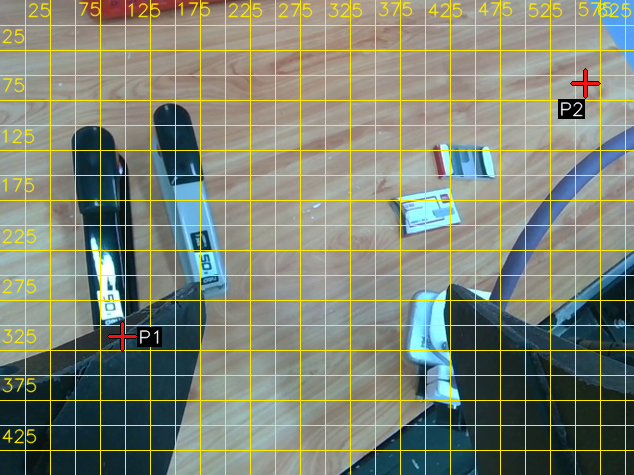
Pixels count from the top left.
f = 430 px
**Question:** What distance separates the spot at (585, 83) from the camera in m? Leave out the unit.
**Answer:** 0.592

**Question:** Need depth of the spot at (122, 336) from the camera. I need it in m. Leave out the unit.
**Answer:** 0.093

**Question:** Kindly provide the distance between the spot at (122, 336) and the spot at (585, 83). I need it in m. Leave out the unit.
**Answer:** 0.696

